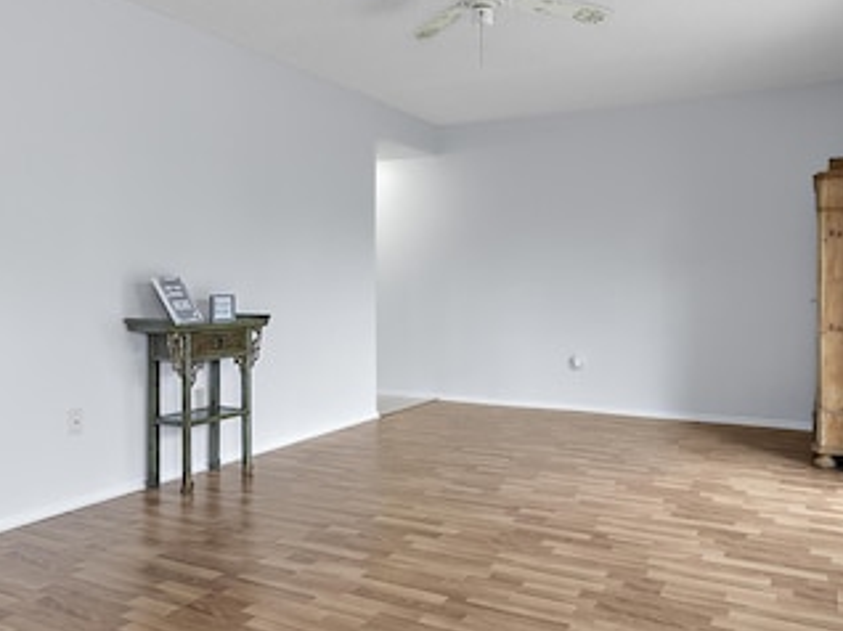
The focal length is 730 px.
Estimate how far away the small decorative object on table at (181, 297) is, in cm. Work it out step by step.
Edges: (163, 275), (190, 325)
Actual size: about 30.2 cm
Apparent size = sqrt((190 - 163)^2 + (325 - 275)^2) = 57 px
Distance = focal length * actual size / apparent size = 730 * 30.2 / 57 = 386.8 cm
